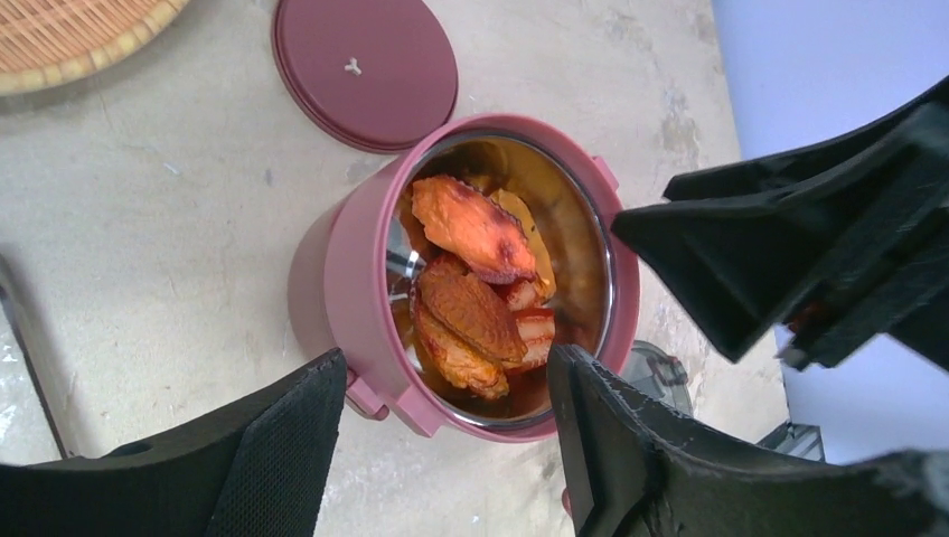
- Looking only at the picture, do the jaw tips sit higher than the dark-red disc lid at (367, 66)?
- no
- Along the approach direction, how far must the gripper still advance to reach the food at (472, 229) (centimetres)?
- 9.4 centimetres
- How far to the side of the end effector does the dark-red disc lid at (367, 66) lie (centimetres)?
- left: 7.4 centimetres
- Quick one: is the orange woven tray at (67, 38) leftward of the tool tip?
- yes
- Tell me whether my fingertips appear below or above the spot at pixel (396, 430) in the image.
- above
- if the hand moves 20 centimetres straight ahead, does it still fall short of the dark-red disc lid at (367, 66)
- yes
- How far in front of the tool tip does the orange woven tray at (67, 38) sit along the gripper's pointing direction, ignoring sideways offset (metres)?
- 0.171 metres
